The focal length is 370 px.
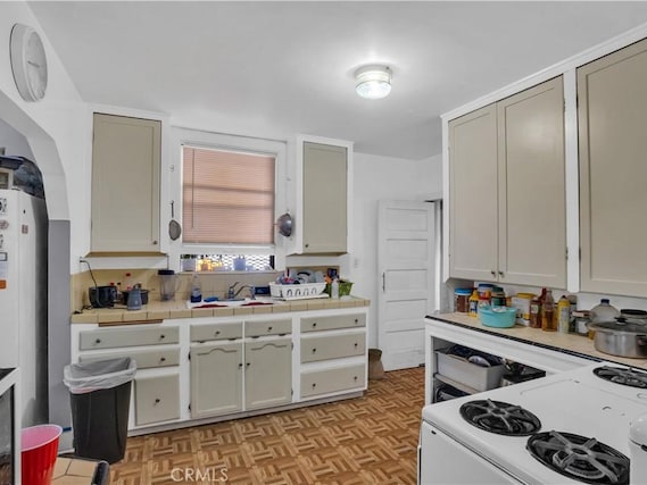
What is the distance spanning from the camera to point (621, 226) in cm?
193

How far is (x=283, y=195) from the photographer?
3.82 metres

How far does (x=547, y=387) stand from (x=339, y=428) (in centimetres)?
187

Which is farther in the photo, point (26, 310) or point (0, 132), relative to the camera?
point (0, 132)

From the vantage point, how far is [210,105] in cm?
294

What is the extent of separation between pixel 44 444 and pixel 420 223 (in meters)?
4.04

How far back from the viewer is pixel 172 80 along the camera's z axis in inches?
97.9

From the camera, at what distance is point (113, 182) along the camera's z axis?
2.96 meters

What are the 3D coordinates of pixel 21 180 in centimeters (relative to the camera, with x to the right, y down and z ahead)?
(-216, -45, 270)

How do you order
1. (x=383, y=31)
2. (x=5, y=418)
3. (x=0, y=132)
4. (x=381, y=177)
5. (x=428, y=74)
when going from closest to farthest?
(x=5, y=418) < (x=383, y=31) < (x=428, y=74) < (x=0, y=132) < (x=381, y=177)

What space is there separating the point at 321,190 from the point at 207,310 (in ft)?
5.18

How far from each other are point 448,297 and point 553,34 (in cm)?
262

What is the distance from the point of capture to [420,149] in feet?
13.8

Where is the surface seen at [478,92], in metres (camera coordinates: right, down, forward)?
(1.09, -1.06, 2.63)

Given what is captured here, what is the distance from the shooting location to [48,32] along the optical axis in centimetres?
192

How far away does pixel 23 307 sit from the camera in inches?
93.3

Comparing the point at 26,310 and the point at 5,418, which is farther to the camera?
the point at 26,310

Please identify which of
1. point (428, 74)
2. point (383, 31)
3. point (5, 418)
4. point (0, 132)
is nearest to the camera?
point (5, 418)

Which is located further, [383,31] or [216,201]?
[216,201]

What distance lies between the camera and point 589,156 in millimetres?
2068

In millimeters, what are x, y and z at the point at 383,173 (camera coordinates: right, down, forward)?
(733, -841, 4527)

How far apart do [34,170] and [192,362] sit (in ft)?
6.15

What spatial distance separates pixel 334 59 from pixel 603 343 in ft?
6.82
